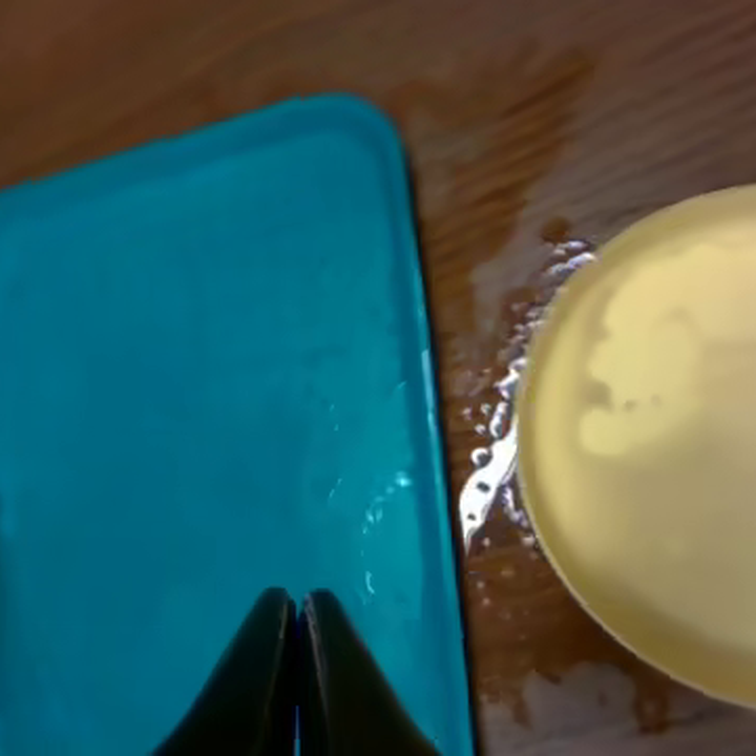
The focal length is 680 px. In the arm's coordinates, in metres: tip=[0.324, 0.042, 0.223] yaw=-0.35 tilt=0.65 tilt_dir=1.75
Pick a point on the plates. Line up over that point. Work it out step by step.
Plates: pixel (742, 444)
Going straight down, the gripper lands at: (479, 510)
Error right in the picture ≈ 0.102 m
Error up in the picture ≈ 0.029 m
Picture right, in the arm's axes = (cos(yaw), sin(yaw)) = (cos(-0.35), sin(-0.35)) = (0.939, -0.343)
Picture up, in the arm's axes = (-sin(yaw), cos(yaw)) = (0.343, 0.939)
Move = error right × picture right + error up × picture up = 0.102 × (0.939, -0.343) + 0.029 × (0.343, 0.939) = (0.106, -0.008) m
Goal = tip + move = (0.324, 0.042) + (0.106, -0.008) = (0.430, 0.034) m
Distance to move = √(0.106² + (-0.008)²) = 0.106 m
Already lined up (within 0.02 m)? 0.106 ≥ 0.02, so no
